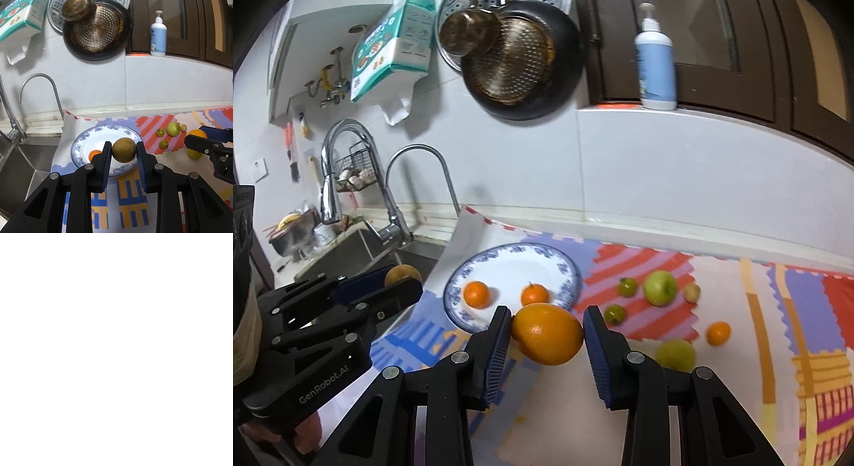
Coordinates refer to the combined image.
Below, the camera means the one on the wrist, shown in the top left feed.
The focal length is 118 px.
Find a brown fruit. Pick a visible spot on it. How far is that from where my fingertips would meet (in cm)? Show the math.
Where the fingertips would meet: pixel (123, 145), depth: about 13.1 cm
Brown fruit: pixel (123, 152), depth: about 10.7 cm
Ahead = object depth - fingertip depth = 10.7 - 13.1 = -2.4 cm
Right of the fingertips: about 0.0 cm
Down from the fingertips: about 0.1 cm
Straight-line distance = sqrt(ahead^2 + right^2 + down^2) = sqrt((-2.4)^2 + 0.0^2 + 0.1^2) = 2.4 cm
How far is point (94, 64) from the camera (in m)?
0.368
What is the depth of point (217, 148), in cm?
9.1
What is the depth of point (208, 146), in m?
0.106
